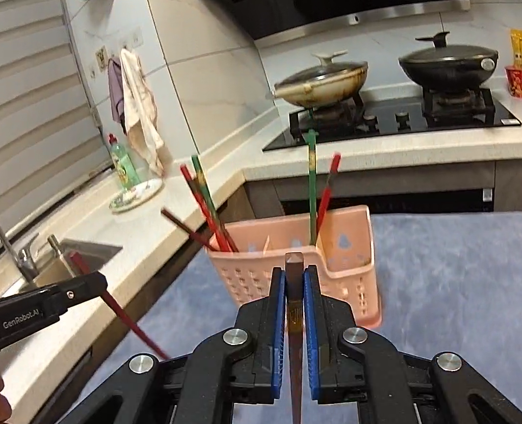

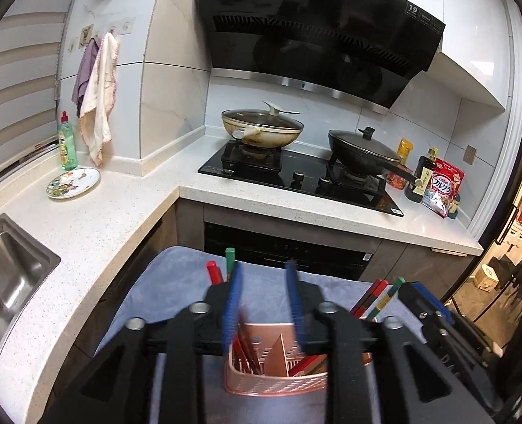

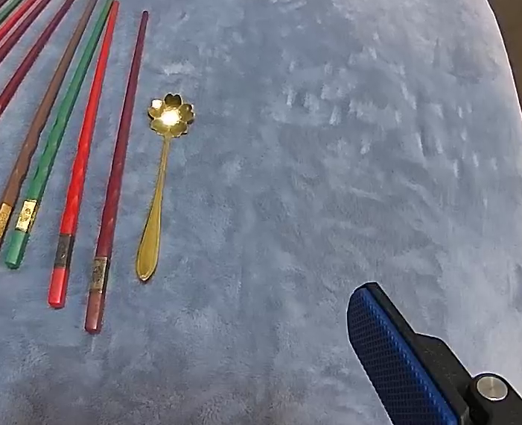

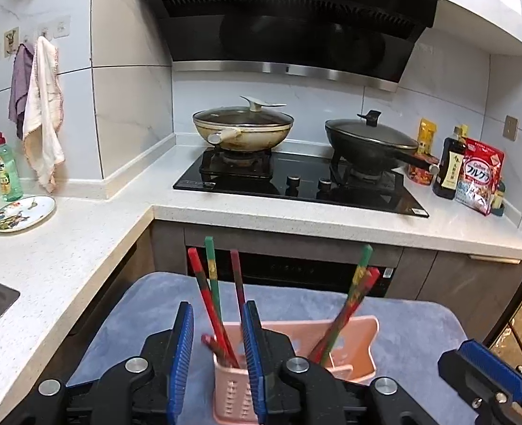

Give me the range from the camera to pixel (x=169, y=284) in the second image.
38.9 centimeters
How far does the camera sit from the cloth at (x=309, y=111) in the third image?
31.8 centimeters
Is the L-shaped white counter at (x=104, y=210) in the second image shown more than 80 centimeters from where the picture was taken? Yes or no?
no
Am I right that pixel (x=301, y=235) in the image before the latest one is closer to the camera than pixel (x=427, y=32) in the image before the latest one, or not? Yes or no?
yes
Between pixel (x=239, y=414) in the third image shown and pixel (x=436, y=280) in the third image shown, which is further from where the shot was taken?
pixel (x=436, y=280) in the third image shown
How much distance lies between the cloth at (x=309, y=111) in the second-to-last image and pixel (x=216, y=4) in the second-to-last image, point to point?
12.4 centimeters
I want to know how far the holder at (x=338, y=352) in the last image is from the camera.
33.6 centimeters
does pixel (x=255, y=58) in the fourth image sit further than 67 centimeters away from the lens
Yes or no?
yes
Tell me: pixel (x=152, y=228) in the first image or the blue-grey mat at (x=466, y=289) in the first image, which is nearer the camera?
the blue-grey mat at (x=466, y=289) in the first image
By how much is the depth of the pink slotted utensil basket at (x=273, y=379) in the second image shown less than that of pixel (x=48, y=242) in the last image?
33.7 centimeters
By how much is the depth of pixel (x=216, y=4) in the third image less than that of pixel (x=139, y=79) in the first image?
50.2 centimeters
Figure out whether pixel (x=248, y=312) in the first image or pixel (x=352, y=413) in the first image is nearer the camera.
pixel (x=248, y=312) in the first image
